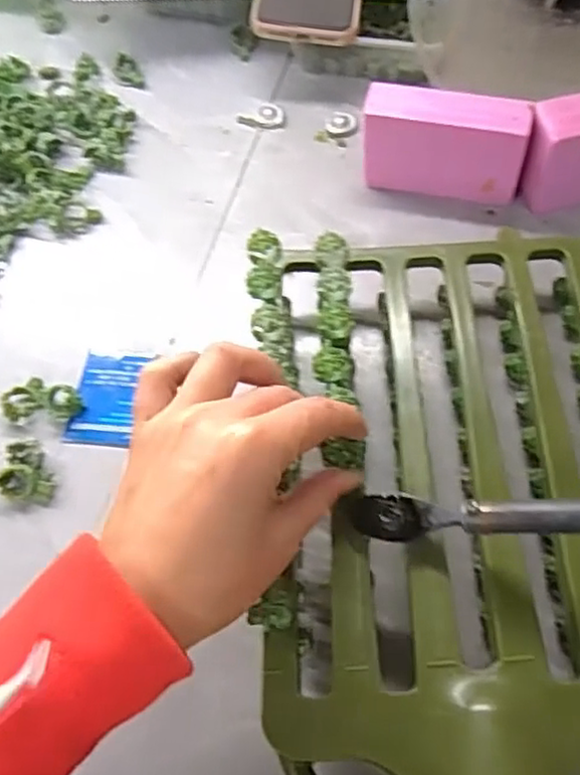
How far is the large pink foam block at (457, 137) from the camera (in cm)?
46.8
